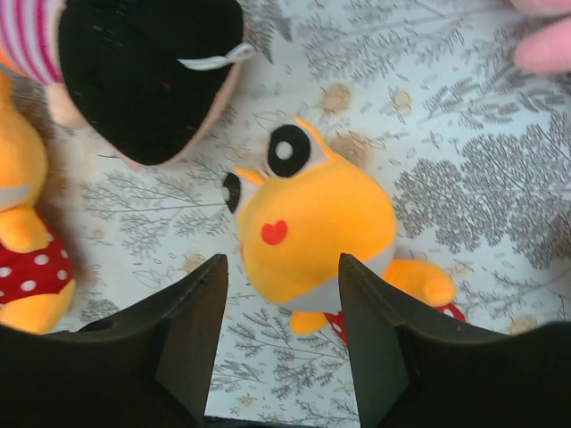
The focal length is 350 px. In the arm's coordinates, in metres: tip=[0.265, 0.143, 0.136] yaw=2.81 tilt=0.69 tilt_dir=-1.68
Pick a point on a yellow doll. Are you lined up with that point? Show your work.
Yellow doll: pixel (316, 209)
Where the gripper would land if lowered vertically: (295, 241)
Gap right in the image ≈ 0.010 m
Gap up in the image ≈ 0.016 m
Image right, in the arm's axes = (cos(yaw), sin(yaw)) = (cos(2.81), sin(2.81)) = (-0.946, 0.326)
Image up, in the arm's axes = (-sin(yaw), cos(yaw)) = (-0.326, -0.946)
Move = gap right × image right + gap up × image up = 0.010 × (-0.946, 0.326) + 0.016 × (-0.326, -0.946) = (-0.015, -0.012) m
Goal = tip + move = (0.265, 0.143) + (-0.015, -0.012) = (0.250, 0.131) m
Length of the move = √((-0.015)² + (-0.012)²) = 0.019 m
Lined up (within 0.02 m)? 0.019 < 0.02, so yes
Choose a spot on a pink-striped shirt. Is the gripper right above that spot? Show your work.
Pink-striped shirt: pixel (24, 18)
Where the gripper would land if lowered vertically: (295, 241)
Gap right in the image ≈ -0.155 m
Gap up in the image ≈ 0.118 m
Image right, in the arm's axes = (cos(yaw), sin(yaw)) = (cos(2.81), sin(2.81)) = (-0.946, 0.326)
Image up, in the arm's axes = (-sin(yaw), cos(yaw)) = (-0.326, -0.946)
Move = gap right × image right + gap up × image up = -0.155 × (-0.946, 0.326) + 0.118 × (-0.326, -0.946) = (0.108, -0.162) m
Goal = tip + move = (0.265, 0.143) + (0.108, -0.162) = (0.373, -0.019) m
Length of the move = √(0.108² + (-0.162)²) = 0.195 m
Lined up (within 0.02 m)? 0.195 ≥ 0.02, so no
